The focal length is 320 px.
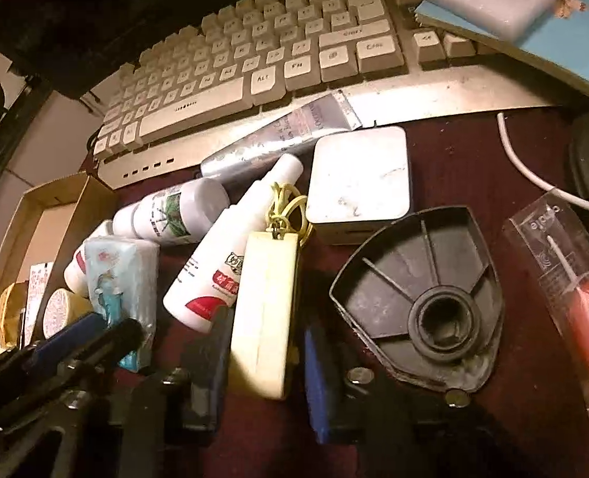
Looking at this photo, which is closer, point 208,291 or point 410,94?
point 208,291

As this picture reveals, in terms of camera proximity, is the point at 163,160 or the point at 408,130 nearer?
the point at 408,130

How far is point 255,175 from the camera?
7.03 inches

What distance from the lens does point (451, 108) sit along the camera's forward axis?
14.8cm

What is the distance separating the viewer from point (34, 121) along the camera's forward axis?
2.414 ft

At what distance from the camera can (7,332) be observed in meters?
0.204

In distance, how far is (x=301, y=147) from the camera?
0.550ft

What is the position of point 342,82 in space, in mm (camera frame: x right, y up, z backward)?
(31, 95, -180)

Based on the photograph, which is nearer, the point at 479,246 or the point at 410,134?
the point at 479,246

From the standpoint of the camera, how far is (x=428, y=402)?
0.071 meters

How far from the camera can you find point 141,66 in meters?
0.274

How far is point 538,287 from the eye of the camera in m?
0.103

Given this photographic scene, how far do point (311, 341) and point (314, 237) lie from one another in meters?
0.068

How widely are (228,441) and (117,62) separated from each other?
369 mm

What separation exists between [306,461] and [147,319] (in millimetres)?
109

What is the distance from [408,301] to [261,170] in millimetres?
108

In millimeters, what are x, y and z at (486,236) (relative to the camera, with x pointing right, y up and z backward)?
(83, 0, -121)
